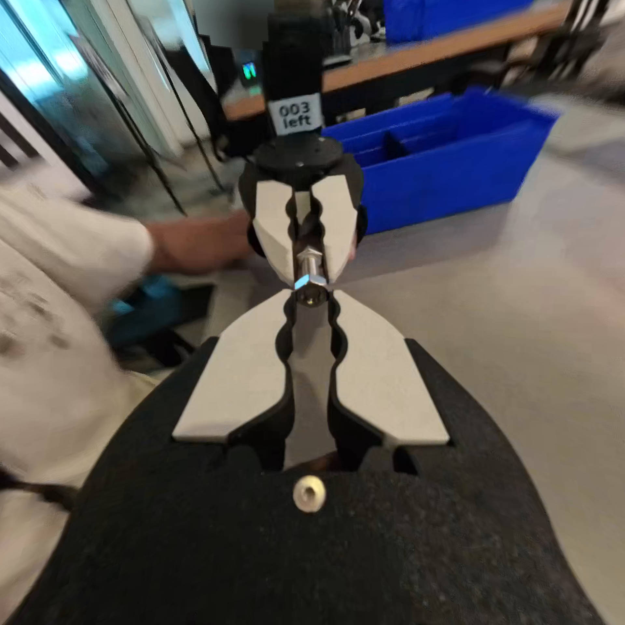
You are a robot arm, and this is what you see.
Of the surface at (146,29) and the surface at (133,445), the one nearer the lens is the surface at (133,445).
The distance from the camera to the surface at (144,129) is 389.9cm.
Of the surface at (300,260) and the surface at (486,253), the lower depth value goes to the surface at (300,260).
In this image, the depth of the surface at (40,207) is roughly 31.8cm.
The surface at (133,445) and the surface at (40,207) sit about 41.8cm from each other.
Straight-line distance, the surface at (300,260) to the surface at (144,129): 523.9cm.
